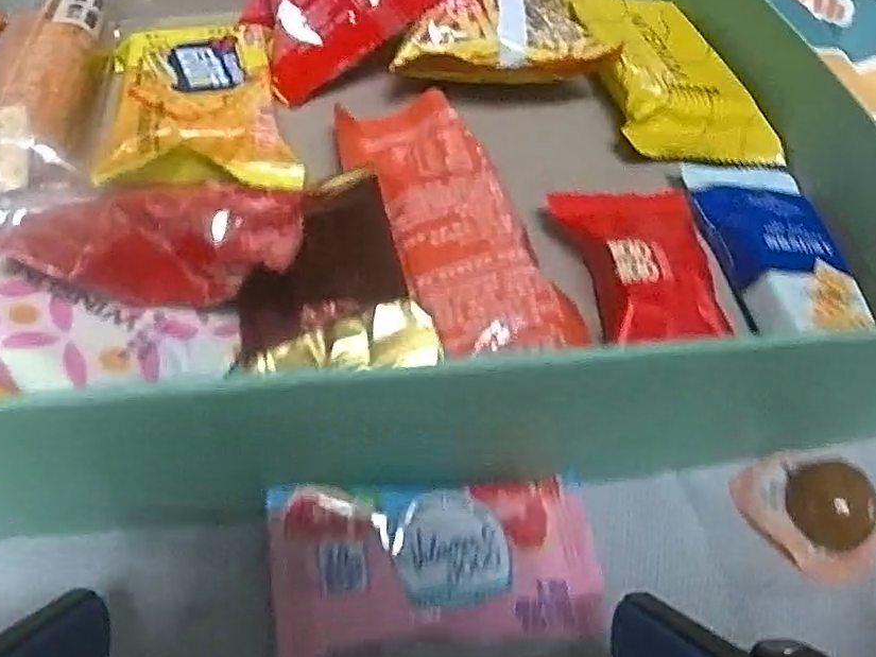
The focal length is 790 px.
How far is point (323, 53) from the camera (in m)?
0.260
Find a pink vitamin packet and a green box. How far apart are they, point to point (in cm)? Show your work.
Pink vitamin packet: pixel (498, 566), depth ≈ 17.4 cm
Green box: pixel (133, 455), depth ≈ 15.4 cm
Gap across the image ≈ 8.1 cm
Depth gap = 17.4 - 15.4 = 2.0 cm
Distance = sqrt(gap across the image^2 + depth gap^2) = sqrt(8.1^2 + 2.0^2) = 8.3 cm
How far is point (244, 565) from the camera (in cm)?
18.0
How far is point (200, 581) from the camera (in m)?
0.177
